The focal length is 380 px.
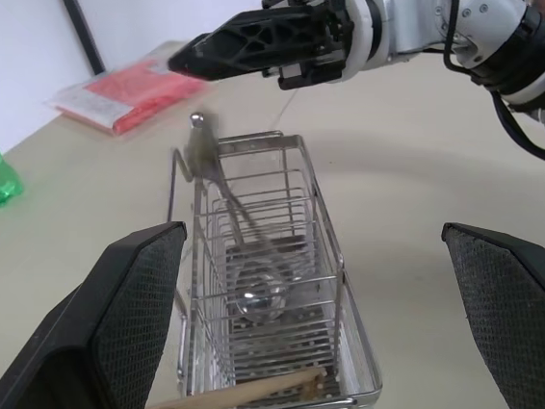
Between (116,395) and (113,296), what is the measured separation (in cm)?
1.7

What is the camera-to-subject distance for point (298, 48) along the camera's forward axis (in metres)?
0.219

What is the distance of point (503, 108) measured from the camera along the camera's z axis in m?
0.307

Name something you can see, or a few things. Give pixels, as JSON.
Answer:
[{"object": "mesh", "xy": [203, 152]}]

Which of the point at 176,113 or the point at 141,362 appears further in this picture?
the point at 176,113

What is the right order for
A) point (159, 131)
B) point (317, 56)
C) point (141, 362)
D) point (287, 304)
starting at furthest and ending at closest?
point (159, 131) > point (287, 304) > point (317, 56) > point (141, 362)

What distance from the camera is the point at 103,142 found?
1.962 ft

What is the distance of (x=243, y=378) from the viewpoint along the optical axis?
279 mm

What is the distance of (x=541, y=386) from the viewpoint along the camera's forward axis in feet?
0.209

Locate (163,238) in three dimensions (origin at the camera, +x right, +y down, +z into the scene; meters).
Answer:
(-0.025, 0.008, 0.086)

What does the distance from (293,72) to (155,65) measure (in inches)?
22.98

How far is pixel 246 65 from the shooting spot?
0.208 meters

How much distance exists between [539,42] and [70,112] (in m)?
0.654

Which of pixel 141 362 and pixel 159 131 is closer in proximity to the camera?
pixel 141 362

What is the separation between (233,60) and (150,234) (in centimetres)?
14.8

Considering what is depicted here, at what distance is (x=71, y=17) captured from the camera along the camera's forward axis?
88.9cm

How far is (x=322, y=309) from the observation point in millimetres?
316

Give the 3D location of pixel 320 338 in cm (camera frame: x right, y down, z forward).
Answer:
(3.7, 10.5, 29.5)
